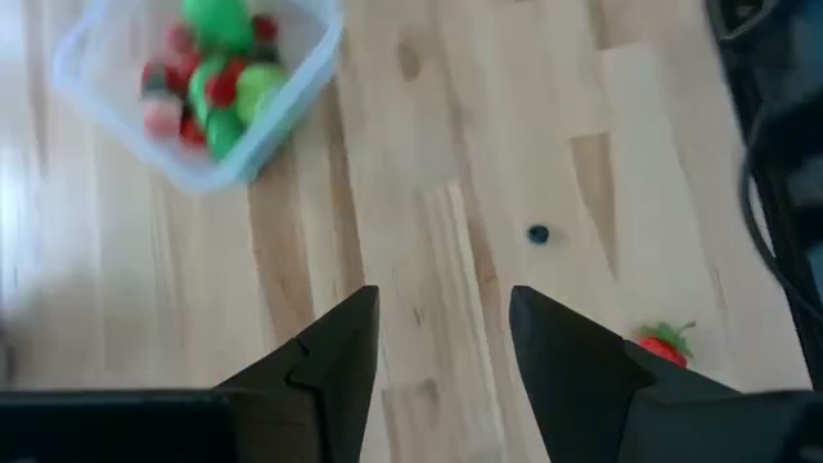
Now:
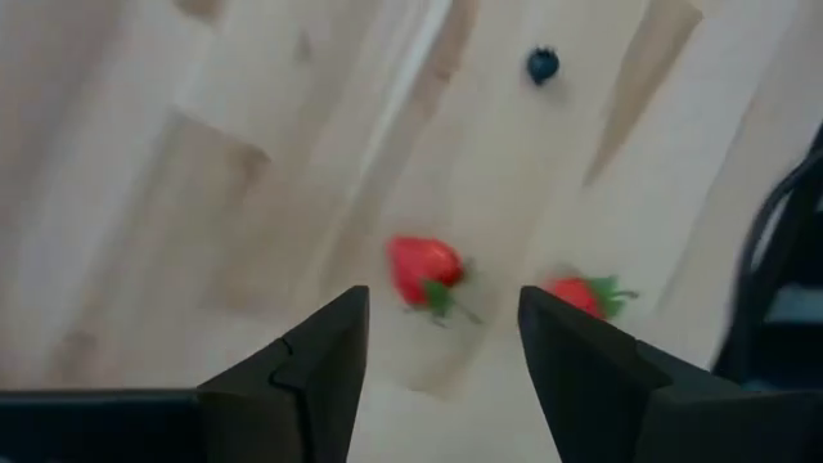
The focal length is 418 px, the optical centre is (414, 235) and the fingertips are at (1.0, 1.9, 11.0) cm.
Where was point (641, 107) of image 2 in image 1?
[612, 210]
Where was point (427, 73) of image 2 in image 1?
[481, 283]
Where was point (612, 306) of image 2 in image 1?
[680, 349]
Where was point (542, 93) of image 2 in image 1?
[549, 246]
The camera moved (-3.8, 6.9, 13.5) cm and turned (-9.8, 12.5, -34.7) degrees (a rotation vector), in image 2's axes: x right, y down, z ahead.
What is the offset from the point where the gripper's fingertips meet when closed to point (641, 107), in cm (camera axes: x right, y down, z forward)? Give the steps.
Match in image 1: (612, 210)
Lens distortion: small
With the camera's turn undone = (612, 210) rotated by (9.8, -12.5, 34.7) degrees = (515, 230)
Parallax in x = 515 - 641 = -126 px
Pixels from centre = 515 - 414 = 101 px
Depth = (focal length * move right - pixels from centre * move ahead) / parallax = (418 * (-3.8) - 101 * 13.5) / (-126) = (-1588.4 - 1363.5) / (-126) = -2951.9 / (-126) = 23.4 cm
Right of the camera ~ 12.8 cm
Down from the camera ~ -7.3 cm
Offset = (right, down, depth) - fingertips = (12.8, -7.3, 23.4) - (1.0, 1.9, 11.0) = (11.8, -9.2, 12.4) cm
If I closed now, would that point be between the fingertips? no
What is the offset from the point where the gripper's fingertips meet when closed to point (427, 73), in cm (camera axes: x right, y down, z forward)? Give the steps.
Match in image 1: (481, 283)
Lens distortion: small
With the camera's turn undone = (481, 283) rotated by (9.8, -12.5, 34.7) degrees = (377, 218)
Parallax in y = 218 - 73 = 145 px
Pixels from centre = 218 - 235 = -17 px
Depth = (focal length * move down - pixels from centre * move ahead) / parallax = (418 * 6.9 - (-17) * 13.5) / 145 = (2884.2 - (-229.5)) / 145 = 3113.7 / 145 = 21.5 cm
Right of the camera = (x - centre x) * depth / focal length = (427 - 414) * 21.5 / 418 = 0.7 cm
Down from the camera = (y - centre y) * depth / focal length = (73 - 235) * 21.5 / 418 = -8.3 cm
Offset = (right, down, depth) - fingertips = (0.7, -8.3, 21.5) - (1.0, 1.9, 11.0) = (-0.3, -10.2, 10.5) cm
If I closed now, would that point be between the fingertips? no
